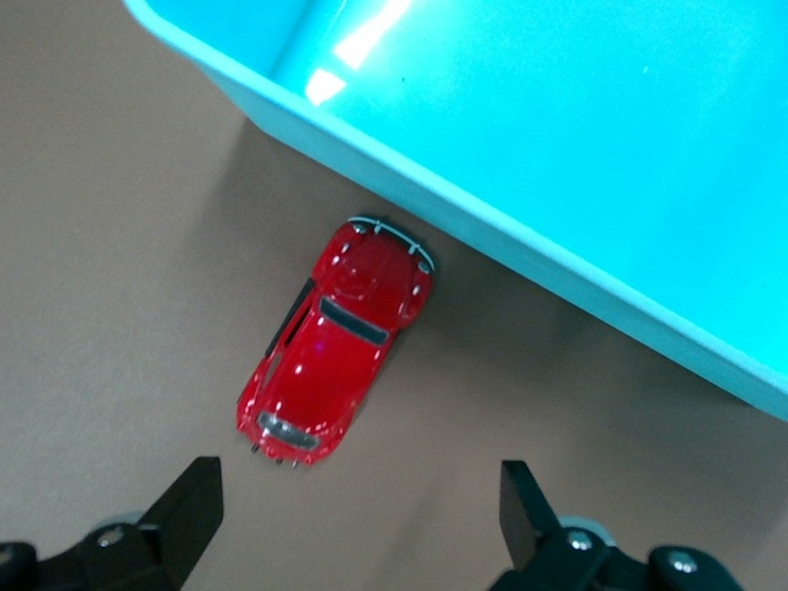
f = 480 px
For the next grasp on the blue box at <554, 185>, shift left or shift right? Right, as far as I can tell.
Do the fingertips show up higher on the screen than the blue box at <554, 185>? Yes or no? No.
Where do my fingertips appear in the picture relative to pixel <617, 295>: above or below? In the picture, the fingertips are below pixel <617, 295>.
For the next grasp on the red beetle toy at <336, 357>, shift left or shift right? Left, as far as I can tell.
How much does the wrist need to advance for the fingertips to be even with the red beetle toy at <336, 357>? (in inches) 1 in or so.
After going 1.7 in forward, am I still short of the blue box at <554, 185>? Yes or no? Yes.
